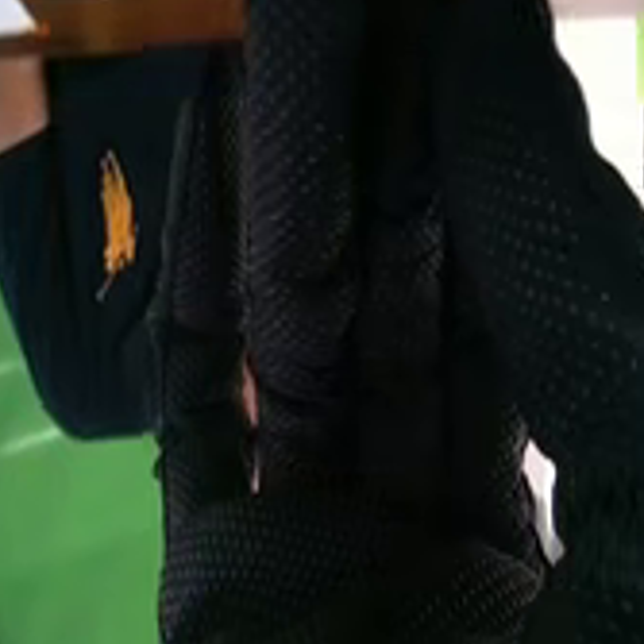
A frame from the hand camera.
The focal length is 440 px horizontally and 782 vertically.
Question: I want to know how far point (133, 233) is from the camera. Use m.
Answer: About 0.484 m from the camera.

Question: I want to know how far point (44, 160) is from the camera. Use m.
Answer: About 0.451 m from the camera.

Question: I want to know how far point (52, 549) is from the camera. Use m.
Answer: About 1.187 m from the camera.

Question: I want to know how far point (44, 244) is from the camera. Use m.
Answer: About 0.459 m from the camera.

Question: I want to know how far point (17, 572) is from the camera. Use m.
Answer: About 1.166 m from the camera.

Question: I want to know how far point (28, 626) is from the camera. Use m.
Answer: About 1.190 m from the camera.

